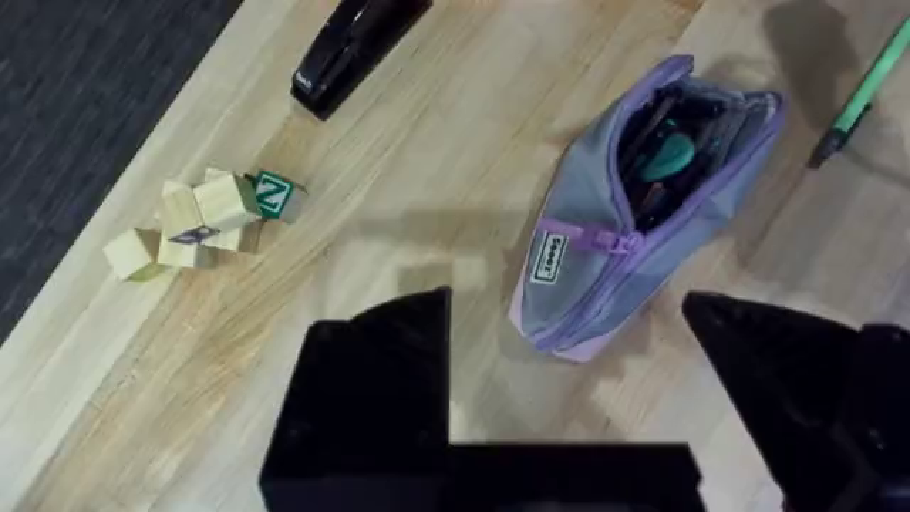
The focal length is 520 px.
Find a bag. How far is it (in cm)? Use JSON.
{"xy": [595, 215], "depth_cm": 32.5}
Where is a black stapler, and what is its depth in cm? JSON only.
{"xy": [367, 23], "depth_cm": 38.1}
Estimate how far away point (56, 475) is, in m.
0.41
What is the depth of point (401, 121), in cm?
41.4
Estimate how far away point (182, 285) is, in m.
0.41
